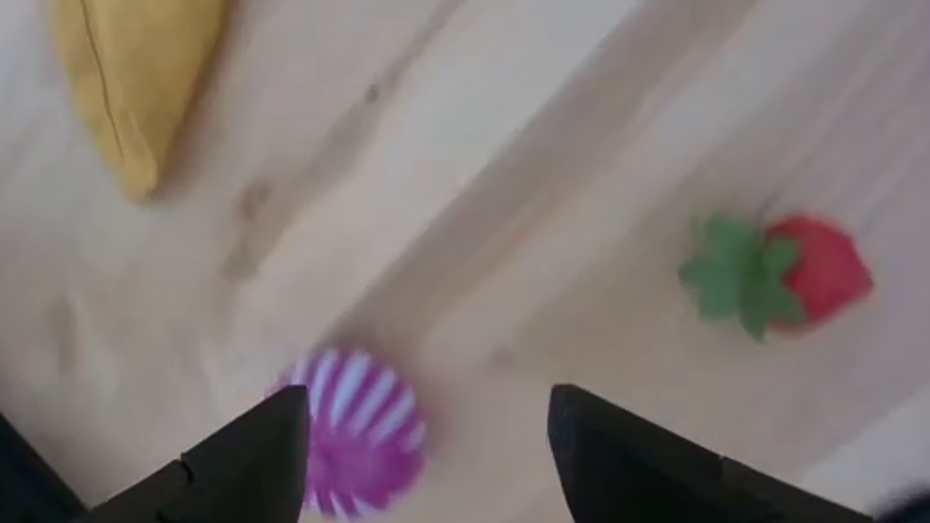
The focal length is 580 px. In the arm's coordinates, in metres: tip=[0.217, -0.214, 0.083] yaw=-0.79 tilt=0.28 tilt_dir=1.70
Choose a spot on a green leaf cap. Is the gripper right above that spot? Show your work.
Green leaf cap: pixel (776, 273)
Where the gripper would land: (473, 325)
Offset right in the image ≈ 0.081 m
Offset up in the image ≈ 0.022 m
Image right, in the arm's axes = (cos(yaw), sin(yaw)) = (cos(-0.79), sin(-0.79)) = (0.704, -0.710)
Image up, in the arm's axes = (-sin(yaw), cos(yaw)) = (0.710, 0.704)
Move = offset right × image right + offset up × image up = 0.081 × (0.704, -0.710) + 0.022 × (0.710, 0.704) = (0.073, -0.042) m
Goal = tip + move = (0.217, -0.214) + (0.073, -0.042) = (0.290, -0.256) m
Length of the move = √(0.073² + (-0.042)²) = 0.084 m
Lined up (within 0.02 m)? 0.084 ≥ 0.02, so no
